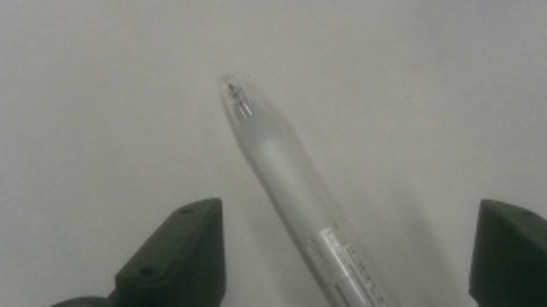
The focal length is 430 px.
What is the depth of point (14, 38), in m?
0.14
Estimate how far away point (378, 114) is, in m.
0.13
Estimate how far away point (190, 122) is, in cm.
13.5
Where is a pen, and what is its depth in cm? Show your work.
Location: (311, 216)
Edges: (311, 269), (357, 244)
Size in pixels = sqrt((357 - 311)^2 + (269 - 244)^2) = 52 px
True size: about 1.6 cm
Distance from the camera = focal length * true size / size in pixels = 430 * 1.6 / 52 = 13.2 cm
